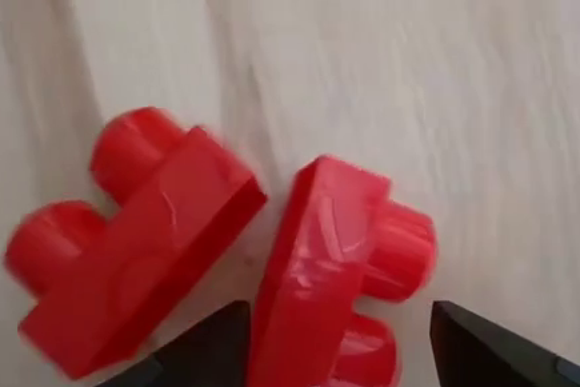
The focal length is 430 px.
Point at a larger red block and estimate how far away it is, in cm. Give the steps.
Position in the image: (108, 271)
Opposite edges: (31, 341), (210, 137)
Apparent span = √((210 - 31)² + (341 - 137)²) = 271 px
Real span ≈ 6.1 cm
Depth = focal length × real span / apparent span = 430 × 6.1 / 271 = 9.7 cm
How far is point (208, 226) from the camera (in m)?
0.098
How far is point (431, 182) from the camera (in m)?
0.133
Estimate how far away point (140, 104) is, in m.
0.128
